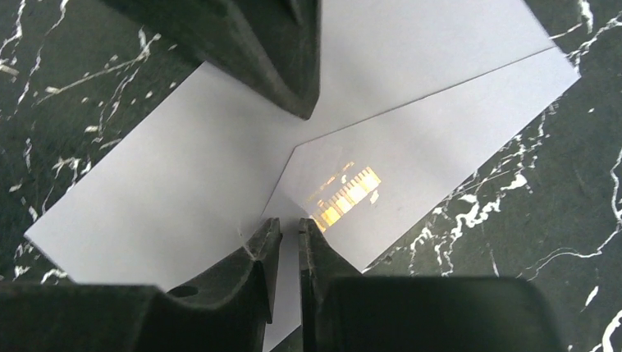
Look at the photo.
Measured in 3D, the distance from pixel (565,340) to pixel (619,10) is 150 mm.
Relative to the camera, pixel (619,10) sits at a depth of 154 mm.
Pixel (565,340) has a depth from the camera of 168 mm.
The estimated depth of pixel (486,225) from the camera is 159 mm.
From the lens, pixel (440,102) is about 151 mm away.
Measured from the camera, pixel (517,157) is 157 mm away.
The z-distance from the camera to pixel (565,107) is 156 mm.
